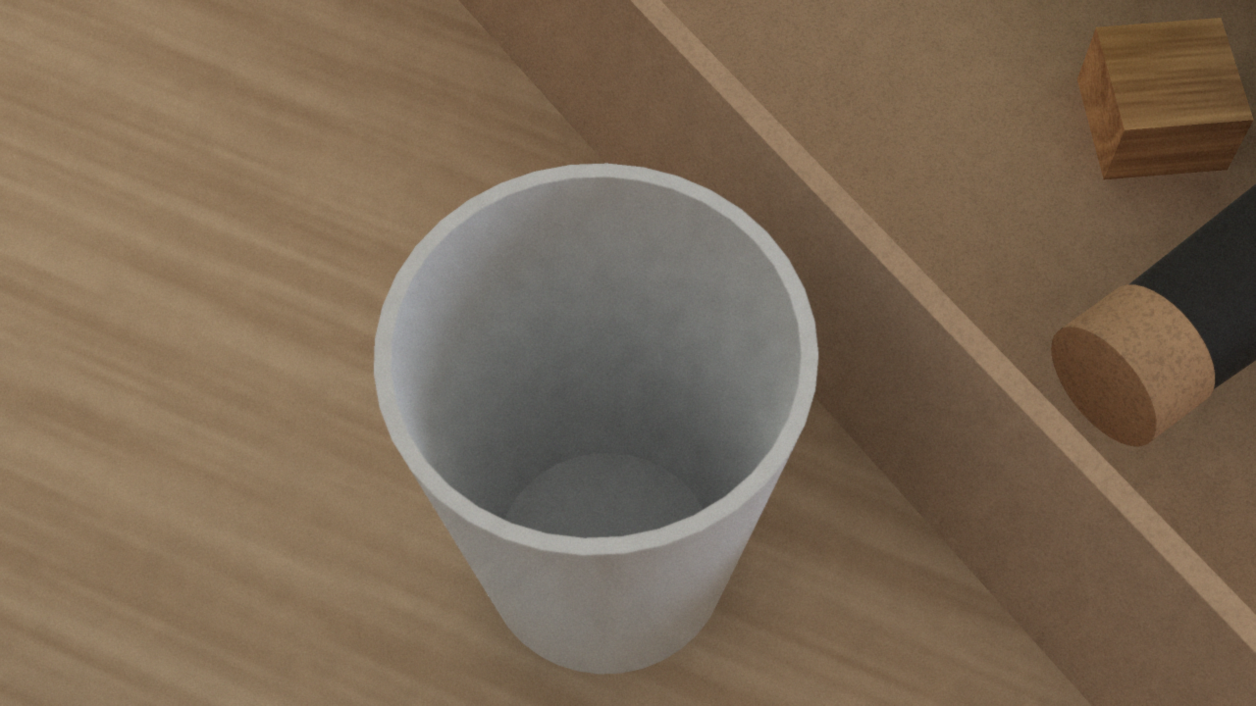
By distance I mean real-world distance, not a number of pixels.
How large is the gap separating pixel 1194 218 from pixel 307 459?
0.23 metres

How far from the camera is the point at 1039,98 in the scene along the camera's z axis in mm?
447

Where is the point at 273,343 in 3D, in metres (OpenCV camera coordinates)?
(-0.086, -0.002, 0.418)

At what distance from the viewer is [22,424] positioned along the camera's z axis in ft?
1.34

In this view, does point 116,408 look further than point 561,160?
No

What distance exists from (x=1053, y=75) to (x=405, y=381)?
219 mm

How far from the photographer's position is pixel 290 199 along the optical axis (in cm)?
43.7

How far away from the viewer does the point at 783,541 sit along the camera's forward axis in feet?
1.29

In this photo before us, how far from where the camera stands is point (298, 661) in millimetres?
380

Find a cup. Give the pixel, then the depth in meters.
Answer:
(598,400), 0.381 meters

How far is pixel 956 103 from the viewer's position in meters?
0.45

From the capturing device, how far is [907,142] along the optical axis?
0.44 meters

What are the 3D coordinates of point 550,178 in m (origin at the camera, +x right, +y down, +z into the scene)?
(-0.014, -0.032, 0.319)

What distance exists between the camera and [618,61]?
39.6 cm

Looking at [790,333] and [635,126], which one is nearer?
[790,333]

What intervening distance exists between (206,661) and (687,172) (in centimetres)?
15.4

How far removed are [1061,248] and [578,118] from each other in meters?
0.12

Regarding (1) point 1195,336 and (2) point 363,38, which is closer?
(1) point 1195,336
